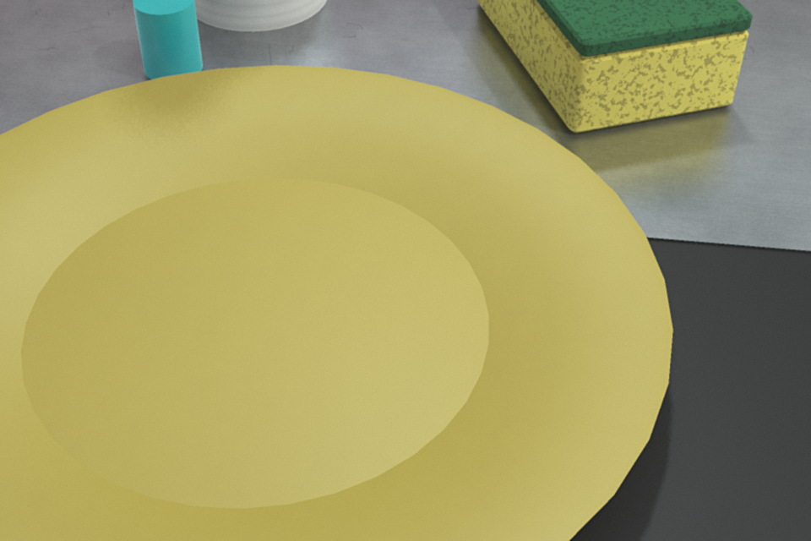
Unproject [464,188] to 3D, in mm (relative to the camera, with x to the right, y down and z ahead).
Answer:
(19, -27, 371)

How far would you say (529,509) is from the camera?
0.27m

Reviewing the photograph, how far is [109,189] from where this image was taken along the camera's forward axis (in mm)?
372

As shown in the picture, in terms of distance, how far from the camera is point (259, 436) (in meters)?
0.30

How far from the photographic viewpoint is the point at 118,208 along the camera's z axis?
0.37 m

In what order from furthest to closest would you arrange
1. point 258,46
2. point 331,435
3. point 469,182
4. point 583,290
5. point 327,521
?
point 258,46 > point 469,182 > point 583,290 > point 331,435 > point 327,521

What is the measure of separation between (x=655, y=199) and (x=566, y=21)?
2.73 inches

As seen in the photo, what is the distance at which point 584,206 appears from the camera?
0.36 meters

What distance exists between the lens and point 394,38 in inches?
18.06

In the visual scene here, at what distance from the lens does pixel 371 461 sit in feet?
0.97

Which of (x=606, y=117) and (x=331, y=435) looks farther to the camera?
(x=606, y=117)

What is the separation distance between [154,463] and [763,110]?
10.19 inches

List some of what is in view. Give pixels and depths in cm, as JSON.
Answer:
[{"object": "cap", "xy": [168, 37], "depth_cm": 42.0}]

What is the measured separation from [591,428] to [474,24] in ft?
0.74

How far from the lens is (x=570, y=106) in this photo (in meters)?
0.40

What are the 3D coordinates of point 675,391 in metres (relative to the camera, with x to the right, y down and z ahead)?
(0.075, 0.034, 0.320)

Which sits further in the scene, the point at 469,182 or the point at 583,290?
the point at 469,182

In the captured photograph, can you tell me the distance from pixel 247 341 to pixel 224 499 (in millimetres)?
55
